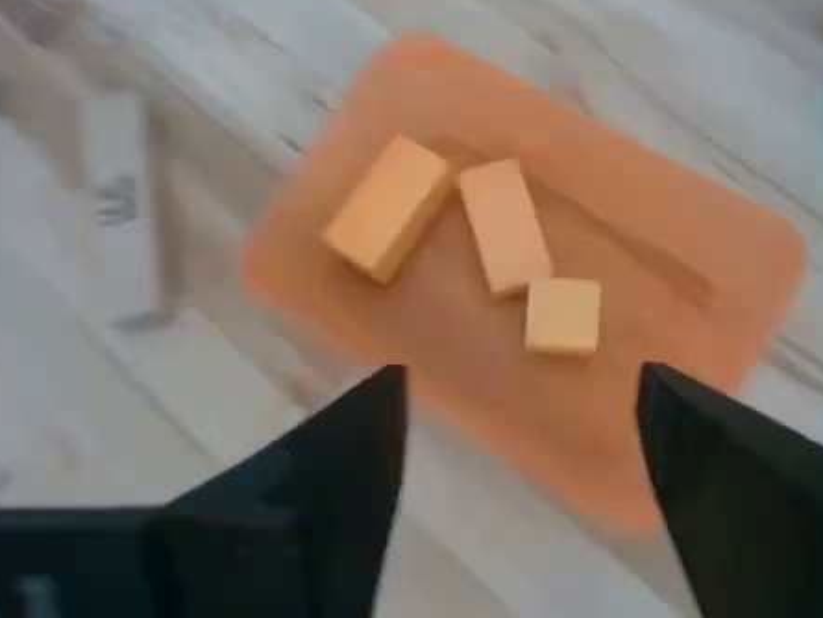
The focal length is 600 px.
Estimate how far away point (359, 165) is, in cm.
30.9
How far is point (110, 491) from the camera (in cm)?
28.1
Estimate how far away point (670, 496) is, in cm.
9.1
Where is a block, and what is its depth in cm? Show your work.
Location: (500, 208)
Edges: (475, 236), (535, 218)
Apparent size = √((535 - 475)² + (236 - 218)²) = 63 px
True size ≈ 2.9 cm
Distance from the camera = focal length × true size / apparent size = 600 × 2.9 / 63 = 27.6 cm
